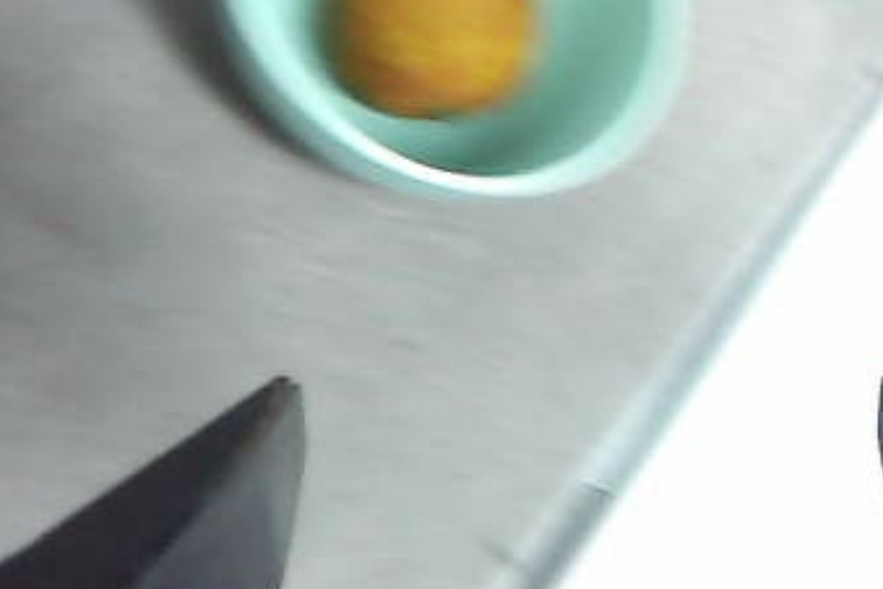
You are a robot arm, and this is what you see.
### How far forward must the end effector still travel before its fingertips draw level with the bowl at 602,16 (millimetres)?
221

